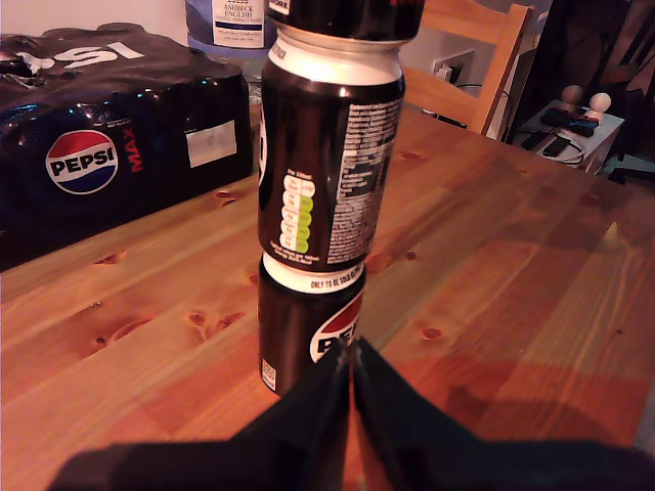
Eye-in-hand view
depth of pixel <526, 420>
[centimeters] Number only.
32.2
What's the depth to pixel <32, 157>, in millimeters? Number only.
369
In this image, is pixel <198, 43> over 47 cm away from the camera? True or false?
true
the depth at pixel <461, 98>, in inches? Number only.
32.3
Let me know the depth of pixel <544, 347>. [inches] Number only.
14.9
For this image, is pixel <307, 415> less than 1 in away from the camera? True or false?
false
